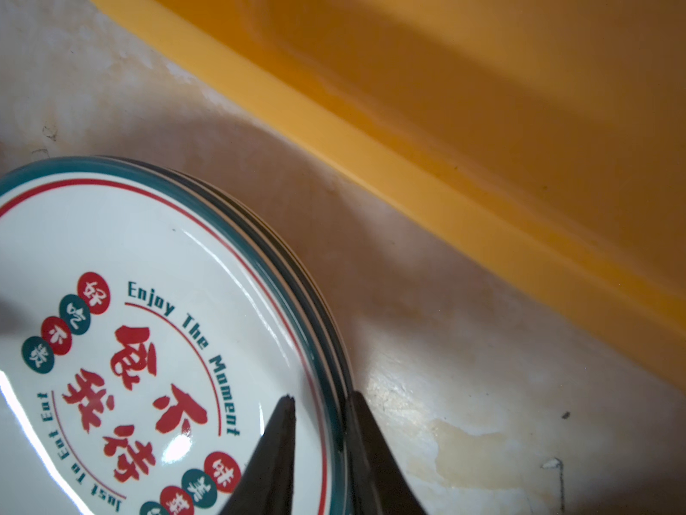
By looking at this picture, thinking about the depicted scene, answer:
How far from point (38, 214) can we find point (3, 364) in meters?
0.083

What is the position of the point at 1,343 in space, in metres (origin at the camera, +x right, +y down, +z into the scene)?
(-0.168, 0.040, 0.129)

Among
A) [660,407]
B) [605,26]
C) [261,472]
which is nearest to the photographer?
[261,472]

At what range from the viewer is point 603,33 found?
10.0cm

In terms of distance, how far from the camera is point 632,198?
0.108 m

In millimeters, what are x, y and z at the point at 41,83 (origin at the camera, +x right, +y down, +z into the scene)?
(-164, -89, 139)

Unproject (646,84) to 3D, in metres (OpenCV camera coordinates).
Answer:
(0.100, -0.054, 0.101)

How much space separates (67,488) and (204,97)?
7.69 inches

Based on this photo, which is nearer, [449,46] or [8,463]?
[449,46]

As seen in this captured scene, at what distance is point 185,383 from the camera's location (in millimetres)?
123

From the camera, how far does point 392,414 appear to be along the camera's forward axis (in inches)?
5.48

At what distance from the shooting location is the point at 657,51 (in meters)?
0.099

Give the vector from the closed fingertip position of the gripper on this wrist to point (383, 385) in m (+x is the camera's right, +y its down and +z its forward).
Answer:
(0.027, 0.009, 0.042)

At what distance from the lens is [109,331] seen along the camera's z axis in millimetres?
125

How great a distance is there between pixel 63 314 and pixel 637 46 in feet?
0.809

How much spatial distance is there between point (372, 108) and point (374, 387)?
0.115 meters

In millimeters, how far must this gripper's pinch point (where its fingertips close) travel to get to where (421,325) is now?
58

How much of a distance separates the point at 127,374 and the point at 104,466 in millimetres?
50

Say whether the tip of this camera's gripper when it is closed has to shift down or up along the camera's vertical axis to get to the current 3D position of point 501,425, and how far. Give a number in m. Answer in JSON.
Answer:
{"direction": "down", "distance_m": 0.020}

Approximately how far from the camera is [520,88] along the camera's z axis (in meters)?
0.106

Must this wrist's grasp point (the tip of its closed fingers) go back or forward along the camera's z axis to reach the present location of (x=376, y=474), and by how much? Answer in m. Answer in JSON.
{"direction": "back", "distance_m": 0.032}

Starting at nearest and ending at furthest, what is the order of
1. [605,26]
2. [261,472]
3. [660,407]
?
[261,472], [605,26], [660,407]

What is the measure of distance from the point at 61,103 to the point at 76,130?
0.016 m

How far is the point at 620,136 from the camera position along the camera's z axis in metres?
0.105

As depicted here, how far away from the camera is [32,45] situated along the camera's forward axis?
13.7 cm

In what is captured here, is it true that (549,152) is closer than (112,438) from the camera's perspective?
Yes

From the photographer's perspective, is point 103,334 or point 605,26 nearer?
point 605,26
